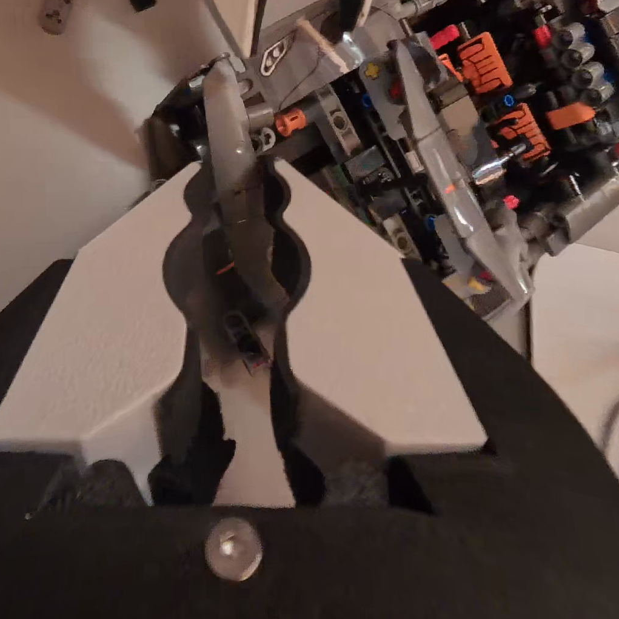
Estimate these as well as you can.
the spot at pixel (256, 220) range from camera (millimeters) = 140
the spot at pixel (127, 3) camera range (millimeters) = 147
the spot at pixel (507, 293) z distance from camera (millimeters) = 169
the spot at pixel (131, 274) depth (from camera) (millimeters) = 86
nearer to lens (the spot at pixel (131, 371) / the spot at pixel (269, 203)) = spot at pixel (131, 371)
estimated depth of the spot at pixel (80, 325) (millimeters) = 77
